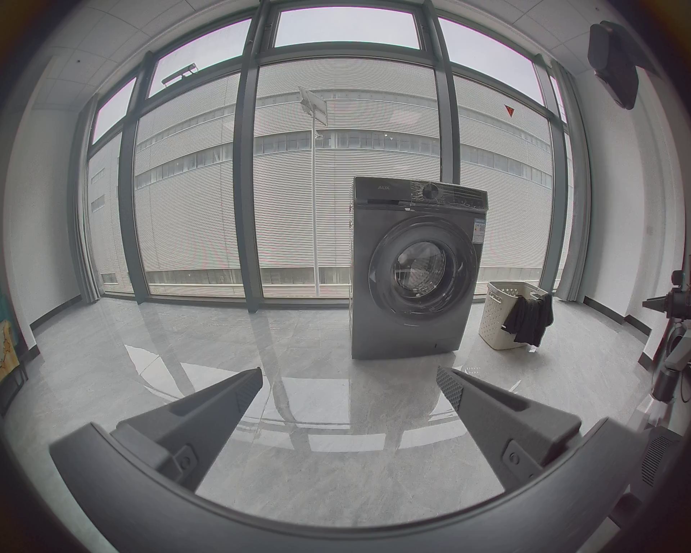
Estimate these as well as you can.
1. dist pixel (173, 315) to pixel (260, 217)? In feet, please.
3.7 ft.
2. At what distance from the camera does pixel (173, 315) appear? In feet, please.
4.0 ft.
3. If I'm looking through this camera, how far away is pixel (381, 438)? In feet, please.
1.7 ft.
